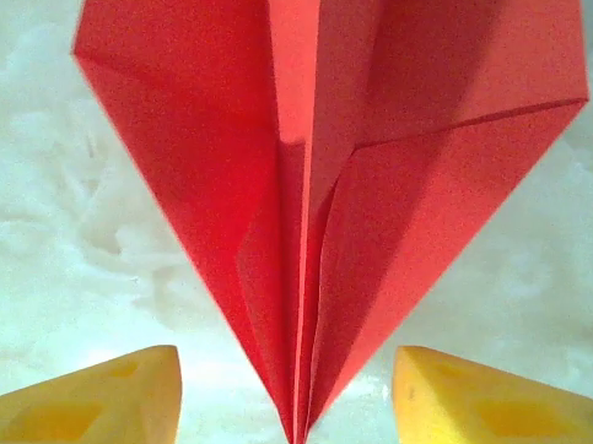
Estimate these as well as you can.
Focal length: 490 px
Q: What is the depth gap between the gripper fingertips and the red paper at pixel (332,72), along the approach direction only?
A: 3.4 cm
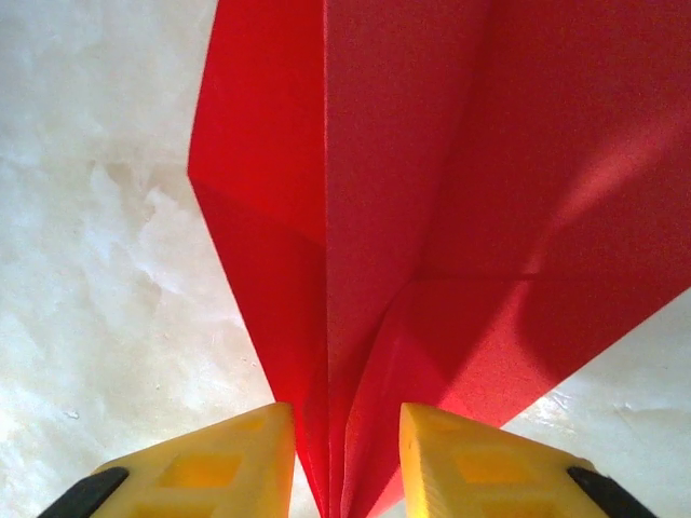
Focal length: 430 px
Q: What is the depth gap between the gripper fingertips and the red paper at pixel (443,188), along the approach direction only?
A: 2.7 cm
